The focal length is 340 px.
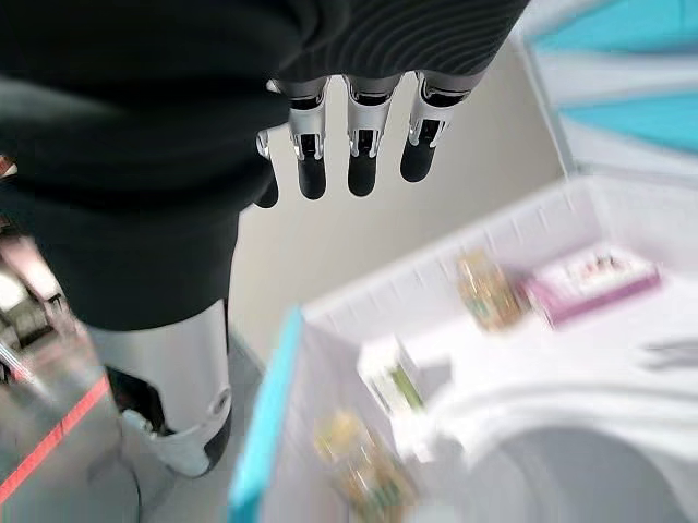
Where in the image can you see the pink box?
(594, 286)

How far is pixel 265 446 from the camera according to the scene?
0.22 m

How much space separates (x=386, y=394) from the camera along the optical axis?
0.33m

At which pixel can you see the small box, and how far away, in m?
(392, 376), 0.332 m

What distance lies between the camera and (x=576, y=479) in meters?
0.22

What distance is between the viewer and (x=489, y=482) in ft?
0.79

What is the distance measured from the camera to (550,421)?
0.858ft

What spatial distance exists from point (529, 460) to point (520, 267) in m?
0.22

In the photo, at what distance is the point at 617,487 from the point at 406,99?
0.60 metres

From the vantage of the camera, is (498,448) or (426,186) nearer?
(498,448)

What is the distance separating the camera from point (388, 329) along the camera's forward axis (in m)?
0.44

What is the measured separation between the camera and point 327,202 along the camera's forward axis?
26.75 inches

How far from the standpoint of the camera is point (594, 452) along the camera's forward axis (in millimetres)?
227

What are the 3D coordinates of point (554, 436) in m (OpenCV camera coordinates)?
(0.157, 0.128, 0.250)

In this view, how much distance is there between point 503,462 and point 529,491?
1.07 inches

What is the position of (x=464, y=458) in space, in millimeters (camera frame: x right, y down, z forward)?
(95, 154, 267)

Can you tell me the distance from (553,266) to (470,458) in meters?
0.25
